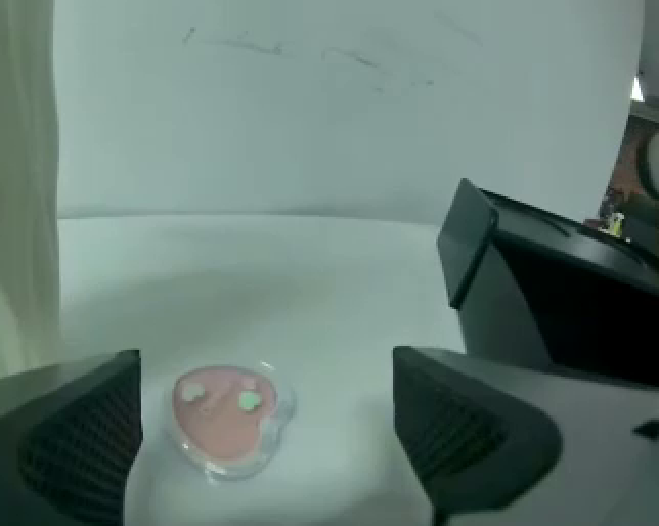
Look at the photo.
[INFO] further back: point (393, 148) or point (265, 134): point (393, 148)
[INFO] point (236, 138) observed depth: 0.261 metres
[INFO] point (346, 265) camera depth: 0.289 metres
[INFO] point (232, 168) camera distance: 0.275 metres
[INFO] point (453, 27) camera distance: 0.329 metres
[INFO] point (308, 48) observed depth: 0.250 metres
